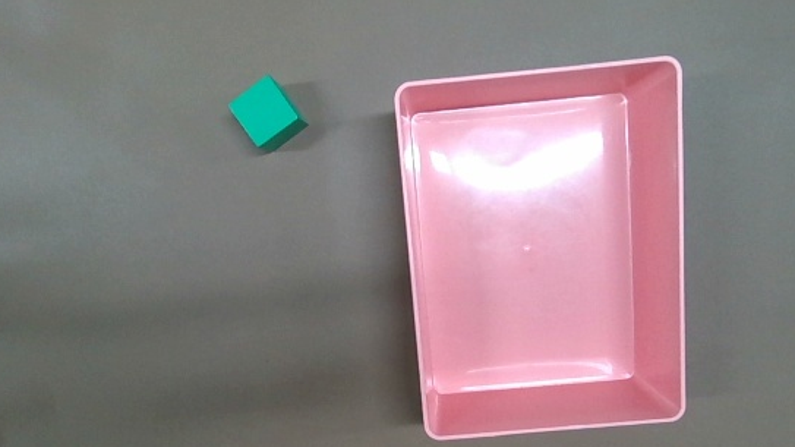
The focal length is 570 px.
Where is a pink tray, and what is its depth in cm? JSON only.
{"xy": [543, 173], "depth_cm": 57.8}
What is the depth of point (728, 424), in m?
0.621
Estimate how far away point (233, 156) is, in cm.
58.7
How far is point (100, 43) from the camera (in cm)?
57.1
